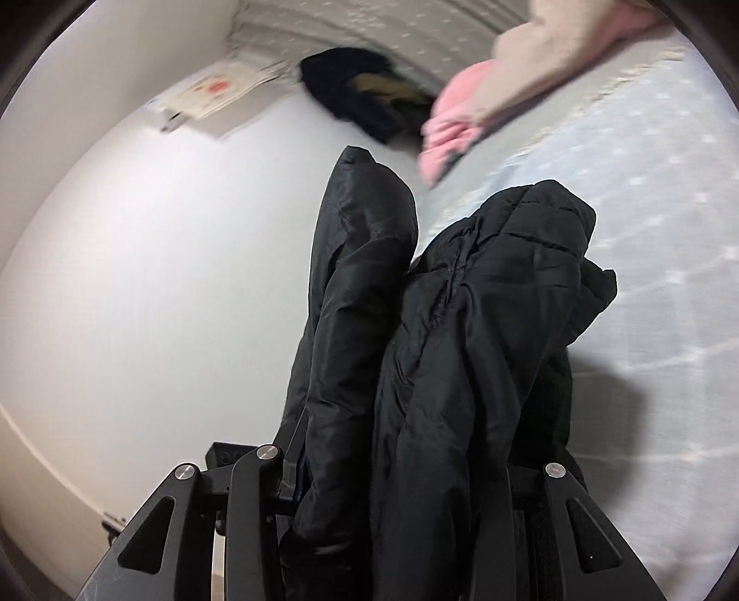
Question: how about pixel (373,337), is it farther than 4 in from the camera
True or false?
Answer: False

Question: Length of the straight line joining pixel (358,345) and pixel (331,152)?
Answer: ~75.5 in

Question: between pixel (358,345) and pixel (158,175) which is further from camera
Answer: Pixel (158,175)

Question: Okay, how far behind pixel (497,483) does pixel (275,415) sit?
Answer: ~45.5 in

